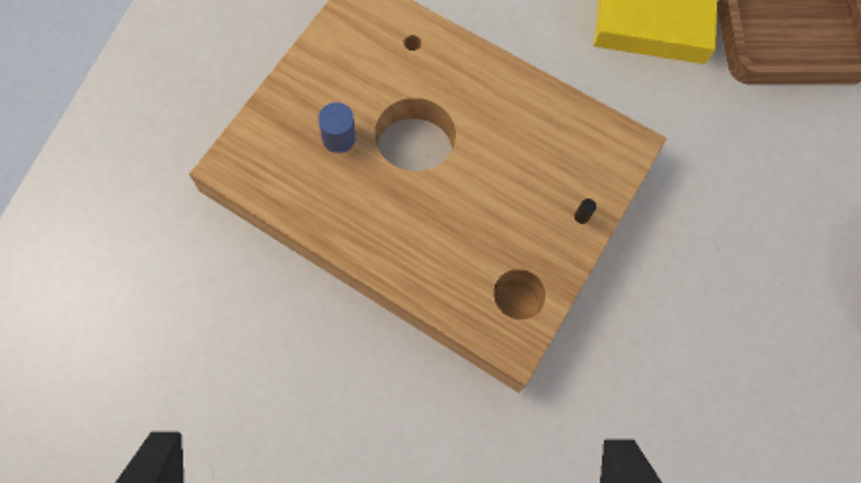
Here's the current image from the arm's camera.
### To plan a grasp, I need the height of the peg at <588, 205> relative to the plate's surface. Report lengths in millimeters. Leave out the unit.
17

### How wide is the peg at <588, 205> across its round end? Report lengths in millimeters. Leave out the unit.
8

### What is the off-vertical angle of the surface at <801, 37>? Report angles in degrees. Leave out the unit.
90

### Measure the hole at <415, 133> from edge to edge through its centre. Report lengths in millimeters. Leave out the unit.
46

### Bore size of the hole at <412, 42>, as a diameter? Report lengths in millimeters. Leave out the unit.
11

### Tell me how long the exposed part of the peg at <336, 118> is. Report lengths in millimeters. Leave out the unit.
24

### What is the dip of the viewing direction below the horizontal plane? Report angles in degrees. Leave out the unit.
71

